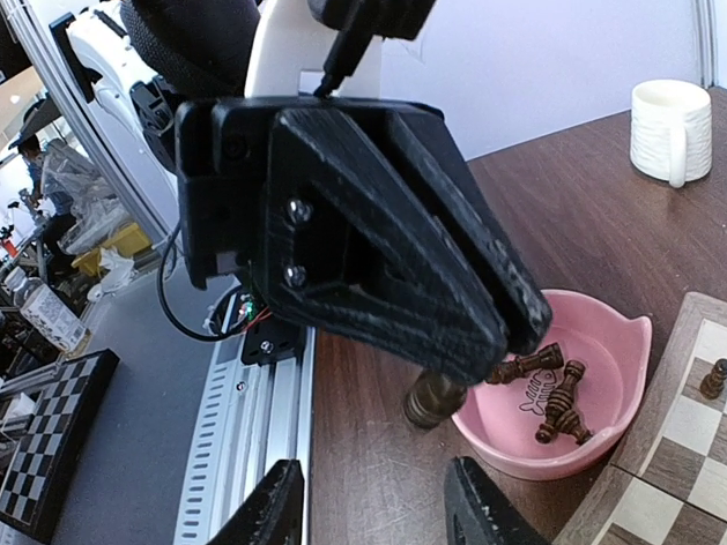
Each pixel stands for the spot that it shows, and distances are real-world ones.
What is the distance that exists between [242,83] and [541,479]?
264 mm

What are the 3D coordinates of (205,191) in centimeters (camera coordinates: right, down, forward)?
(-4.7, -2.4, 10.9)

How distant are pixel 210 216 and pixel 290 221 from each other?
0.096 ft

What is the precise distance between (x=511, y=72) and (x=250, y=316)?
1.582 ft

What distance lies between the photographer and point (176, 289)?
0.566 meters

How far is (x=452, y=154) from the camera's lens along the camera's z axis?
10.7cm

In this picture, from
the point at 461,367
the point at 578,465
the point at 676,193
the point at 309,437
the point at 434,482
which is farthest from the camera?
the point at 676,193

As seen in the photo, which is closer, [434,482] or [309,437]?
[434,482]

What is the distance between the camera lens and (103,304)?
0.661m

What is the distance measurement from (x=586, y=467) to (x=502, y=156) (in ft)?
1.337

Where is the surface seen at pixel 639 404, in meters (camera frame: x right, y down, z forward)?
(0.162, 0.079, 0.183)

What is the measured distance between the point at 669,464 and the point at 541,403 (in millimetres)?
95

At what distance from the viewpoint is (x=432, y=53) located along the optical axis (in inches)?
18.66

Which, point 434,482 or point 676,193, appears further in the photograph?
point 676,193

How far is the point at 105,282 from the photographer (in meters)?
0.664

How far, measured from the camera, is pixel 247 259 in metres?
0.133

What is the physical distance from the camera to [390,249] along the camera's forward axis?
85mm

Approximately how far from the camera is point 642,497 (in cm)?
14.4

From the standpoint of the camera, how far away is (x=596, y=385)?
0.217 m

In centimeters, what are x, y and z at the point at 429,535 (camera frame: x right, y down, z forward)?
(4.0, 16.1, 20.1)

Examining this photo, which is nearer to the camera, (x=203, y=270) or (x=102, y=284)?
(x=203, y=270)

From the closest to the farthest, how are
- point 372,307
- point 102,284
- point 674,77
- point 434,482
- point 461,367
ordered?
1. point 461,367
2. point 372,307
3. point 434,482
4. point 674,77
5. point 102,284

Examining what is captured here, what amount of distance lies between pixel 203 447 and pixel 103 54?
1.153 feet
